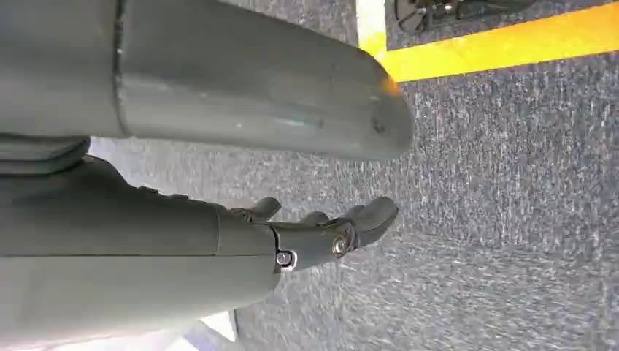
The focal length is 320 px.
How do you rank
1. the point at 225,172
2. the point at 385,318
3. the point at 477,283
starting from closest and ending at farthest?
1. the point at 477,283
2. the point at 385,318
3. the point at 225,172

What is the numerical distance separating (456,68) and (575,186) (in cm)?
20.7

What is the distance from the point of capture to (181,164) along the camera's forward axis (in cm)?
104.3

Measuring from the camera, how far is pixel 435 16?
1.417 feet

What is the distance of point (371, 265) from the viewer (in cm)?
60.2

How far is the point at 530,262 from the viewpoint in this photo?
16.53 inches

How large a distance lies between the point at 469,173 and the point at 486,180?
0.078 feet

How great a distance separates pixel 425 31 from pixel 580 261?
0.36 metres

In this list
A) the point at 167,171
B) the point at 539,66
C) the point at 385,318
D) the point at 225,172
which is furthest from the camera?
the point at 167,171

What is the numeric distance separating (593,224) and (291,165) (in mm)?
507

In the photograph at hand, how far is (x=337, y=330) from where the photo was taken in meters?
0.70

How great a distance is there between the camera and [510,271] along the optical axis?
1.437 ft

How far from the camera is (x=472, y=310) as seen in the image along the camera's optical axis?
48.4cm

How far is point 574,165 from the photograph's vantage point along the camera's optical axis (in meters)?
0.37

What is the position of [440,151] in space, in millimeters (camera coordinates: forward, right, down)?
(474, 196, -39)

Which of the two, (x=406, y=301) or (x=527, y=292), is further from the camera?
(x=406, y=301)

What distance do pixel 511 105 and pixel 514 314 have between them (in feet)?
0.96

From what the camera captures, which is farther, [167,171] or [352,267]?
[167,171]

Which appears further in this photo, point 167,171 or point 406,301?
point 167,171

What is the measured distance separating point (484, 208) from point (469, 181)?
0.140 feet

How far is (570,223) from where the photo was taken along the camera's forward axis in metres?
0.38

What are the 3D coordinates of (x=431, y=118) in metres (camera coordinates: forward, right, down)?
(0.475, 0.182, -0.090)

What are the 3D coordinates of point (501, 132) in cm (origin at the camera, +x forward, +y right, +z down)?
(41.5, 25.3, -6.0)
